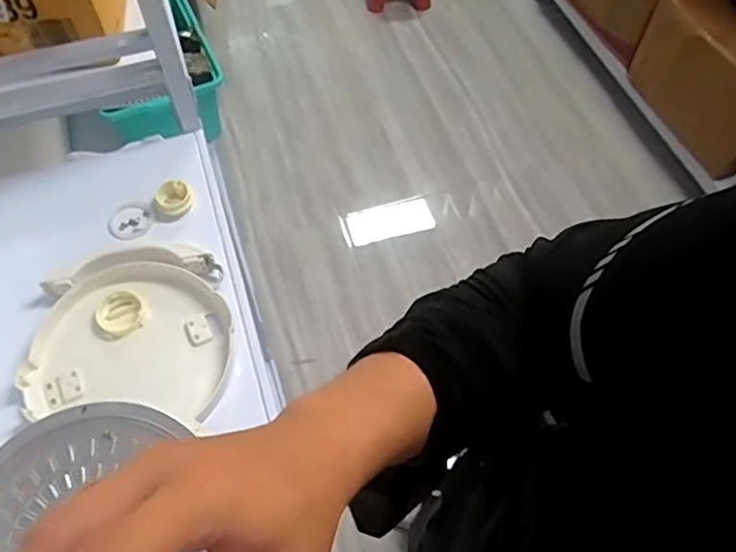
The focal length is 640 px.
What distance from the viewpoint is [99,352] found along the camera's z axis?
0.673m

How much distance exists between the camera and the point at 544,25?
2.575 m

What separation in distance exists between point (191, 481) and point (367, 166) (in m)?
1.956

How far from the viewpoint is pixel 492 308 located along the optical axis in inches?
15.38

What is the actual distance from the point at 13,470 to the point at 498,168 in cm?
185.4

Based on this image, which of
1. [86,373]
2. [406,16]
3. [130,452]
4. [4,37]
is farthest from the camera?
[406,16]

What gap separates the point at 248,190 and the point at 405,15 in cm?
113.4

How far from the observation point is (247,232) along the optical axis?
6.169 ft

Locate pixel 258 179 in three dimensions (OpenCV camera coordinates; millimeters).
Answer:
(-345, -304, 1989)

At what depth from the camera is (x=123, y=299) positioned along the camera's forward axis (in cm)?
70.3

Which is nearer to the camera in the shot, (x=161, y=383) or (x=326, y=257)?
(x=161, y=383)

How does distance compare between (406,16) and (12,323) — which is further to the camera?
(406,16)

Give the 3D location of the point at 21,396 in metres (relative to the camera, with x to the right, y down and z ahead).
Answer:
(-0.358, 0.125, 0.646)

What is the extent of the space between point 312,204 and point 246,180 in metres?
0.221

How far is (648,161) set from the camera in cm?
213.0

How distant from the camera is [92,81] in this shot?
77.6 cm

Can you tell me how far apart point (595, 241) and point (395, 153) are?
5.784 feet

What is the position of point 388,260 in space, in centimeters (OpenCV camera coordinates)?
(5.8, -4.6, 185.2)

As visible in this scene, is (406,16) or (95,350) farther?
(406,16)

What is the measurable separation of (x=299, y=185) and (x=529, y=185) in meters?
0.745

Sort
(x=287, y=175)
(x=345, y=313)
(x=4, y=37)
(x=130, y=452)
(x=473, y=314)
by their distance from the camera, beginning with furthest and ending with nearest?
(x=287, y=175) > (x=345, y=313) > (x=4, y=37) > (x=130, y=452) > (x=473, y=314)

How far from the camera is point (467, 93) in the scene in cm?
251.7

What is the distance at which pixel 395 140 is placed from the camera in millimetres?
2131
